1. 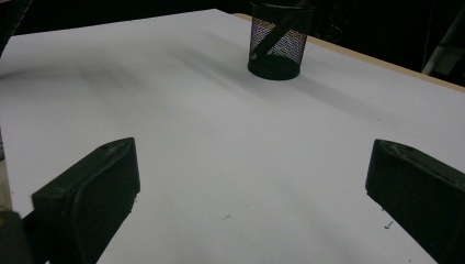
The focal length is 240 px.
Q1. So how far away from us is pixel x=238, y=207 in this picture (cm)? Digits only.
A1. 18.5

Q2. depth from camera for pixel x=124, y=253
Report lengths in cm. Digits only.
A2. 15.5

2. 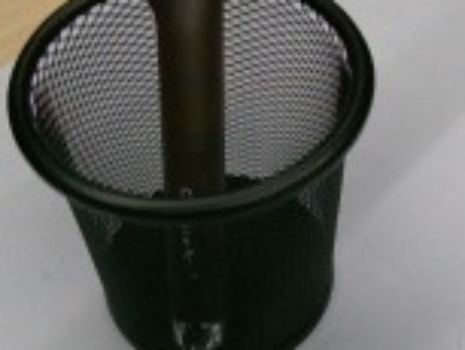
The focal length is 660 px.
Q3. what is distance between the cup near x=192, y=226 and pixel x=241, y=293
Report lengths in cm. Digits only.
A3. 4.1

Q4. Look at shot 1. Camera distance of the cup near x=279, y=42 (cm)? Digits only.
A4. 31.8

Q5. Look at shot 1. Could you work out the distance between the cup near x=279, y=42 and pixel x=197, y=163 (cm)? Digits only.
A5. 20.2

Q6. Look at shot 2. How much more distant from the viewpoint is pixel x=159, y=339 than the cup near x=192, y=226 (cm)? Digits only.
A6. 6.1

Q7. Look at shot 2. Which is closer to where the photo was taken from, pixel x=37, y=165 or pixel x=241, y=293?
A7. pixel x=37, y=165

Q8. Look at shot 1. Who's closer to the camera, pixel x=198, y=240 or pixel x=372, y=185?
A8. pixel x=372, y=185

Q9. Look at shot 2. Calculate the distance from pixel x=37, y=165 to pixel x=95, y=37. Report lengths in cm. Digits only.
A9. 5.5

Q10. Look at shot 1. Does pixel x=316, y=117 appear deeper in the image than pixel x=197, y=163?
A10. yep

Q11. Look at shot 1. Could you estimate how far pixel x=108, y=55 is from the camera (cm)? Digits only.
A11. 40.3

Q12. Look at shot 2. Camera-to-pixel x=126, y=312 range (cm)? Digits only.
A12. 20.8

